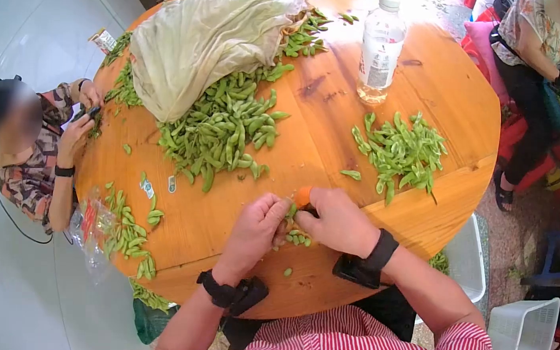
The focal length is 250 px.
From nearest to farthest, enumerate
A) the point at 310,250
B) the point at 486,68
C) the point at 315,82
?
the point at 310,250 → the point at 315,82 → the point at 486,68

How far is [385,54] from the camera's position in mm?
297

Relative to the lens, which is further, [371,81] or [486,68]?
[486,68]

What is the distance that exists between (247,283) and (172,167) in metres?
0.26

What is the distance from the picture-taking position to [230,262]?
0.29 m

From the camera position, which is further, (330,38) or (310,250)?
(330,38)

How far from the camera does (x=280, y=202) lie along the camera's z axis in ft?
1.10

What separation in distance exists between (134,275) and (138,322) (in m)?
0.89

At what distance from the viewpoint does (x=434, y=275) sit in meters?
0.25

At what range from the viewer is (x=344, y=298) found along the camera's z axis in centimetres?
33.3

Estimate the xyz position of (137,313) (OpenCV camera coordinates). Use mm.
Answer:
(-726, 673, 919)

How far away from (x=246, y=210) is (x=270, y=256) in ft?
0.31

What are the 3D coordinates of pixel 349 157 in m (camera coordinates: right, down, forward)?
(0.116, -0.030, 0.397)

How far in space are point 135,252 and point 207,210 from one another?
0.18 m

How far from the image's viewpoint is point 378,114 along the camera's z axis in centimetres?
41.2

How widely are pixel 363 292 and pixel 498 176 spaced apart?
48.70 inches

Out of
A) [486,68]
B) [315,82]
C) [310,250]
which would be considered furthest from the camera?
[486,68]

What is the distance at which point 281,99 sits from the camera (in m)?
0.46

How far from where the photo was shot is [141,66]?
0.43 meters

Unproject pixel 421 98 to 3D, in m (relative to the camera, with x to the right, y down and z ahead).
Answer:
(0.276, -0.155, 0.408)

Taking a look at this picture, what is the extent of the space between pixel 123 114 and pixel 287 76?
0.42 m

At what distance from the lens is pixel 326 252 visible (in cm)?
36.1
